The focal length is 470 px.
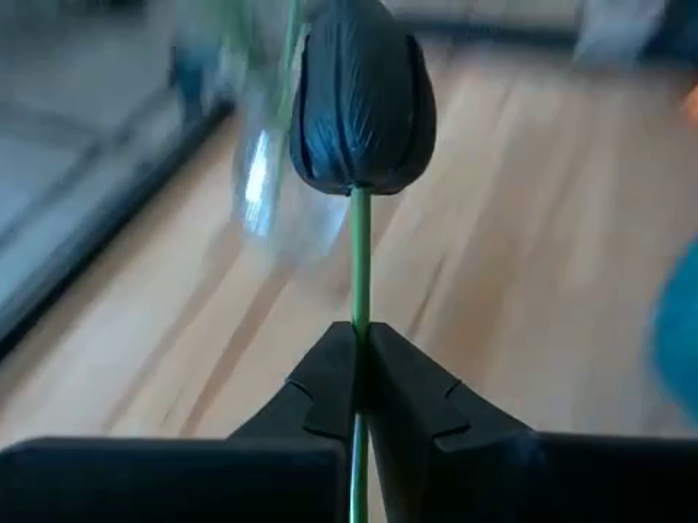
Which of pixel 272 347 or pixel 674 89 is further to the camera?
pixel 674 89

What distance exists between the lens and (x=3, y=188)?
1860 mm

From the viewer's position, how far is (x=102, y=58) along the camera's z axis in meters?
2.546

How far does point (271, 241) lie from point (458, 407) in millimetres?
241

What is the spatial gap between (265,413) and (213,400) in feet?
0.701

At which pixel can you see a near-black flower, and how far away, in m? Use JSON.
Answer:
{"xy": [361, 96], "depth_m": 0.097}

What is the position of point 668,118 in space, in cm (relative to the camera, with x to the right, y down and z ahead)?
(25.6, -11.5, 39.4)

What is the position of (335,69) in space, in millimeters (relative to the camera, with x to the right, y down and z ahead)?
(-3, -41, 101)

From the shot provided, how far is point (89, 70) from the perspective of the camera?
2.469 meters

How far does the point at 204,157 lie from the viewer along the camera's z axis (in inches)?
15.98

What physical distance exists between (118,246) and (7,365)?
107mm

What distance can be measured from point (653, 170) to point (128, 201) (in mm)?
392

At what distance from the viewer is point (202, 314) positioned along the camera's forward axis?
0.977 ft

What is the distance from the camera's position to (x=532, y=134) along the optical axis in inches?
15.51

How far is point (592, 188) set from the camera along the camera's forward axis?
1.145ft

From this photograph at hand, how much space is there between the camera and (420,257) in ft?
1.039

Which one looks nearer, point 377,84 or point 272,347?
point 377,84

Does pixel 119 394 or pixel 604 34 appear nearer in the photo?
pixel 119 394
